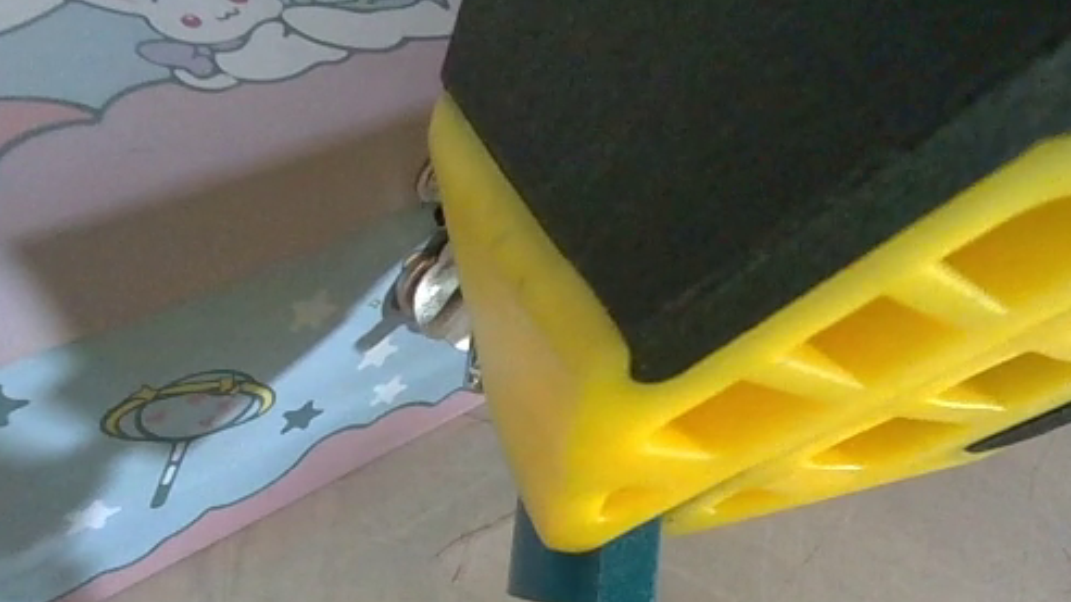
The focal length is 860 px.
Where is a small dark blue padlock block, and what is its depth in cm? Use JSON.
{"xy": [613, 579], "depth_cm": 8.1}
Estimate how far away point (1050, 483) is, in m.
0.173
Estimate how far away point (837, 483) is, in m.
0.075
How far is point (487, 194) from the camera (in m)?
0.062
